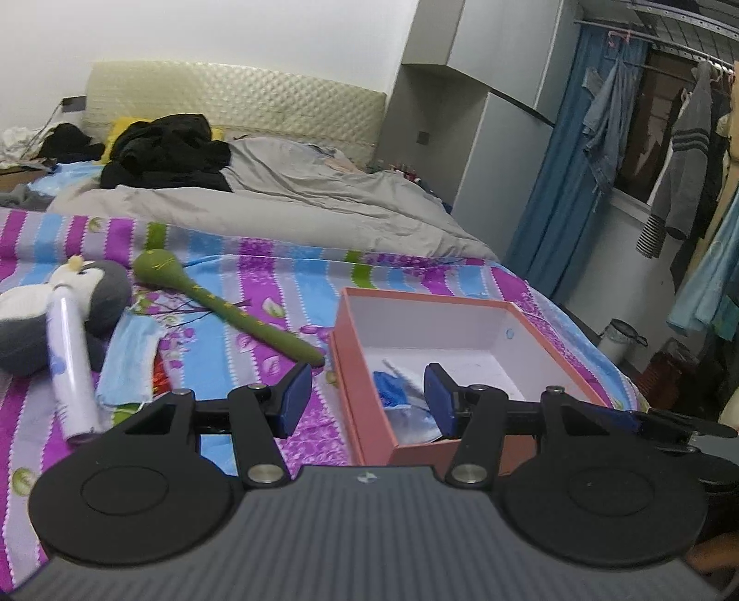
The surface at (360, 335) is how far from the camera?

23.3 inches

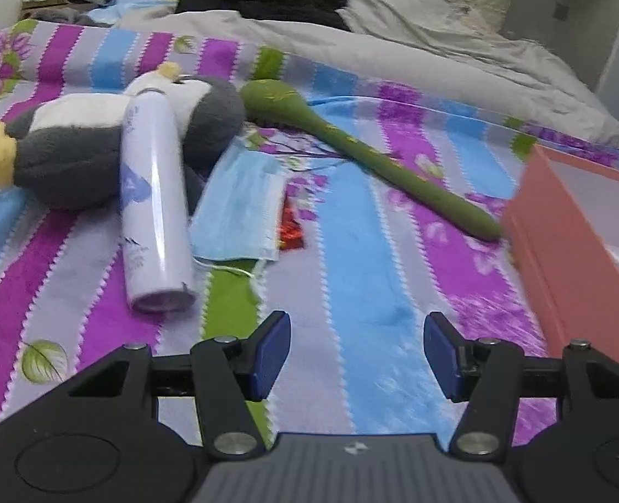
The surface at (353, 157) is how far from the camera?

21.3 inches

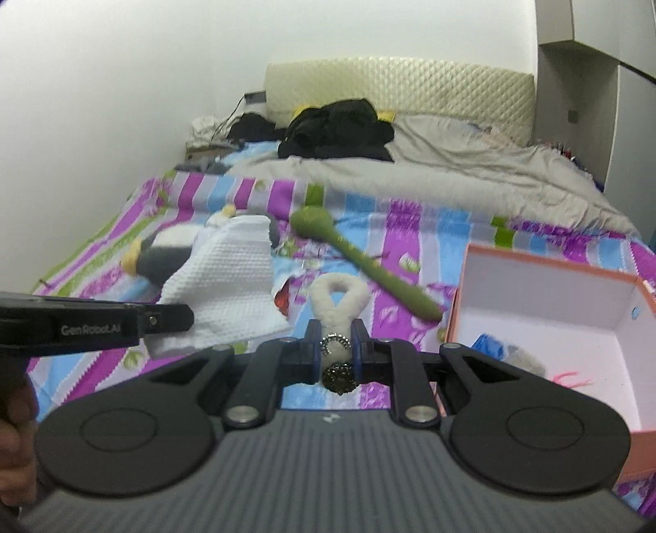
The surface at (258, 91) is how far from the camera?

76.2 inches

